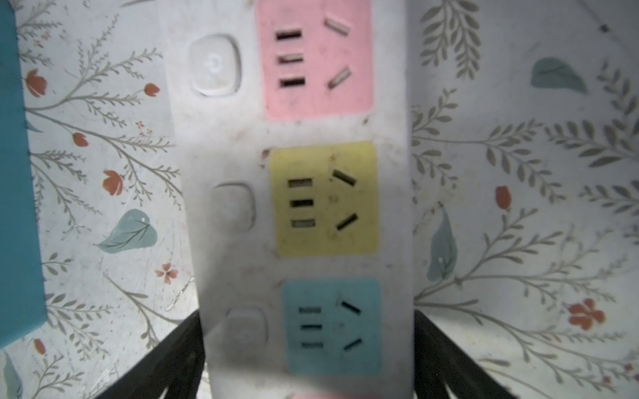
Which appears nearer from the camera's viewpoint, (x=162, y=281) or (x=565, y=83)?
(x=565, y=83)

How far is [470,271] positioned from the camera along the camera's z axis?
0.102 metres

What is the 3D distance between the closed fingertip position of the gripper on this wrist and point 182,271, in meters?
0.067

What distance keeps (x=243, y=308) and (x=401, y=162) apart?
7.1 centimetres

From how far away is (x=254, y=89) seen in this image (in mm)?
70

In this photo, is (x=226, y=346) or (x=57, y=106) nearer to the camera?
(x=226, y=346)

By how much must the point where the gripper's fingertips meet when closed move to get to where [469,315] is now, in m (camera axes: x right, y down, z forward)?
(0.077, 0.003, 0.010)

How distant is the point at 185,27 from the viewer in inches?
2.74

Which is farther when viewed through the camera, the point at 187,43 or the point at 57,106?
the point at 57,106

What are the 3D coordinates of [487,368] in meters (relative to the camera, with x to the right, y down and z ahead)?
(0.086, 0.078, 0.107)

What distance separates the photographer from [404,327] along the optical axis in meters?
0.076

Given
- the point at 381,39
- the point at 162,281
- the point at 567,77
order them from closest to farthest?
1. the point at 381,39
2. the point at 567,77
3. the point at 162,281

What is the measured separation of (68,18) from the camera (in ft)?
0.334

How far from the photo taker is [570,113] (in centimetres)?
9.0

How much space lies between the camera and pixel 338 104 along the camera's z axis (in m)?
0.068

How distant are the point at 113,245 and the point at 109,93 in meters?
0.070

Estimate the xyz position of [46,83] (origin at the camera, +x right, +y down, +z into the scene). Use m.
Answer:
(-0.125, -0.050, 0.107)

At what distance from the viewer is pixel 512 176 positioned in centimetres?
9.5

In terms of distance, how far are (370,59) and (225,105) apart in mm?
46

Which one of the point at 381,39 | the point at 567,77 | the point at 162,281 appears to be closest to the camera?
the point at 381,39

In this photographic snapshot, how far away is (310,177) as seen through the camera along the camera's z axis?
2.83 inches

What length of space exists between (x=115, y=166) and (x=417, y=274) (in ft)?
0.501

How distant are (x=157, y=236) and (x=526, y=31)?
182 millimetres

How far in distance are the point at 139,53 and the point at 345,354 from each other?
0.146 meters

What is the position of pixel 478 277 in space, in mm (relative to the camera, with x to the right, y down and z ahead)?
(78, 36, 102)

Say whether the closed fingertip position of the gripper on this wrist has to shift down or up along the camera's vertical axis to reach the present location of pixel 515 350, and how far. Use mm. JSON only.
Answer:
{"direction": "down", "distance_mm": 18}

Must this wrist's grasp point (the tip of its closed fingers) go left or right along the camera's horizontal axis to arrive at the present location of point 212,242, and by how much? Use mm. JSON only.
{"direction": "left", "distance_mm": 32}
